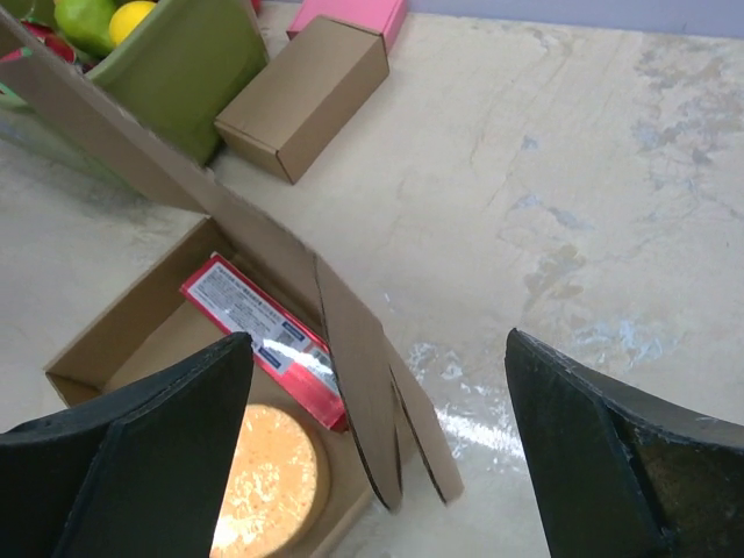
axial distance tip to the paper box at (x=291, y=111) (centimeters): 34.4
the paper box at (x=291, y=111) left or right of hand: left
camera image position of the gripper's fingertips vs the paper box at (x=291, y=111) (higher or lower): lower
